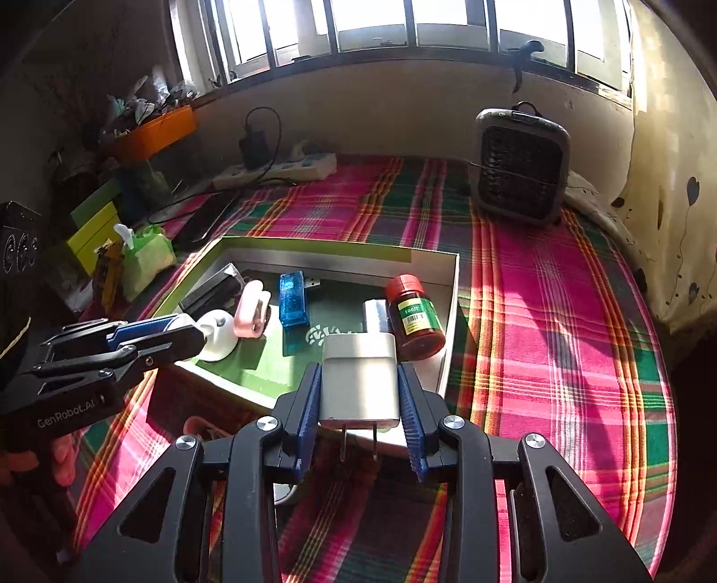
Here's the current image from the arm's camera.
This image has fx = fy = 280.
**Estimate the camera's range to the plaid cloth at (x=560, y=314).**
approx. 19.1 centimeters

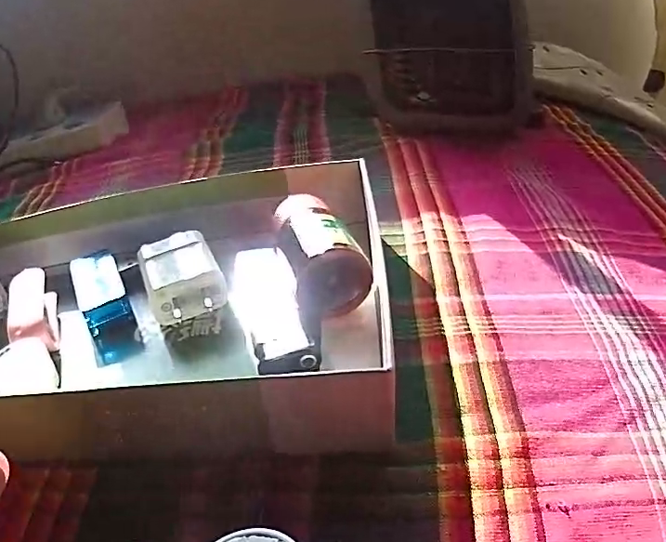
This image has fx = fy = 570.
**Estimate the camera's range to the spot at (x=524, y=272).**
approx. 24.9 centimeters

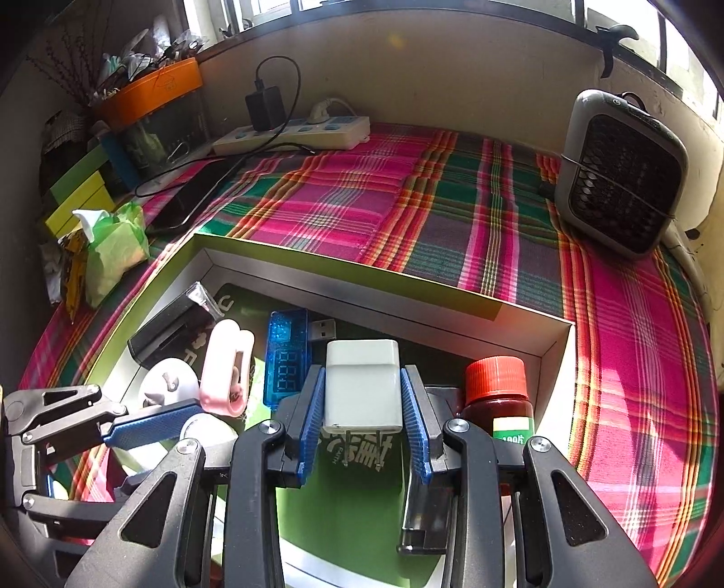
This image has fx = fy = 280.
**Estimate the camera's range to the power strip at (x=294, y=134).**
approx. 31.3 centimeters

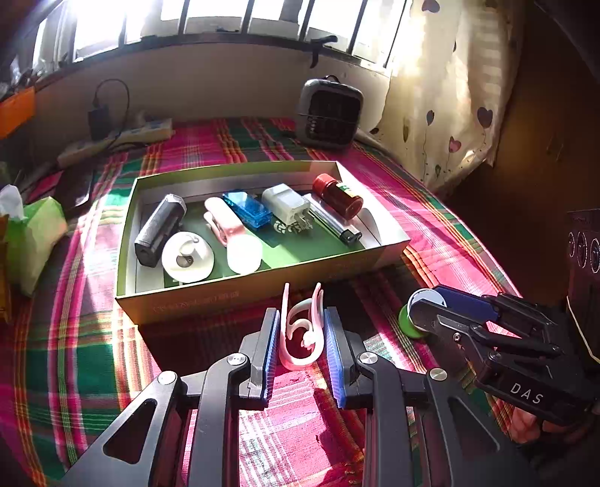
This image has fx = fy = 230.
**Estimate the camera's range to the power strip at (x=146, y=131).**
approx. 30.8 centimeters

